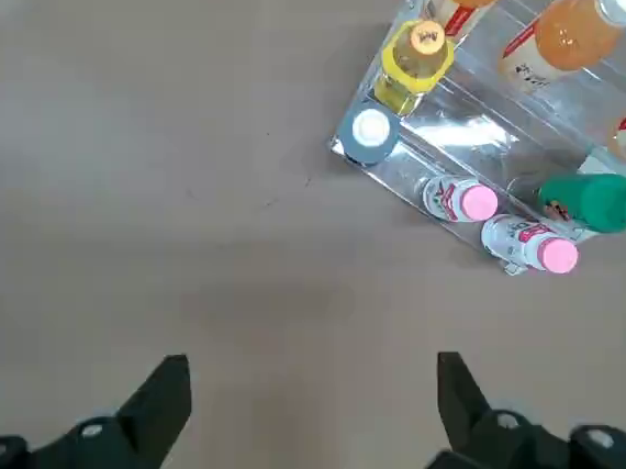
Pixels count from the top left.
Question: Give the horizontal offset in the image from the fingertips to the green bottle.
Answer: Right by 27.8 cm

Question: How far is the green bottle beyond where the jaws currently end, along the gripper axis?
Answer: ~28.4 cm

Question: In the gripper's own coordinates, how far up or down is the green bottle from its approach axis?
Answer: Up by 2.7 cm

